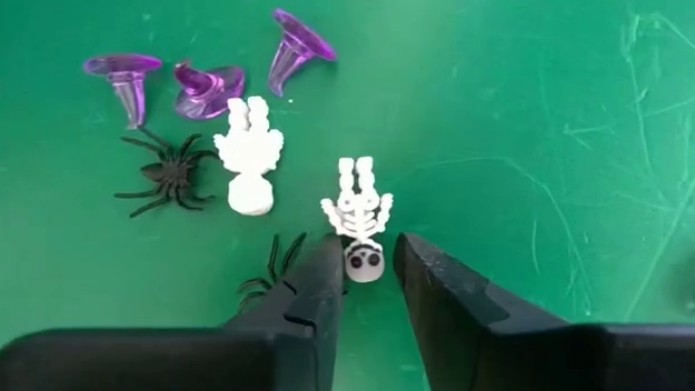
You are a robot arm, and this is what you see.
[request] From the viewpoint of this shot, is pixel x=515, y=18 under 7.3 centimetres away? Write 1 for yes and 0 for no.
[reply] 0
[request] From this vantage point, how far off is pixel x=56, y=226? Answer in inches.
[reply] 4.6 inches
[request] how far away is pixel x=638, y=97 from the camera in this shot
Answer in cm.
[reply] 10.7 centimetres
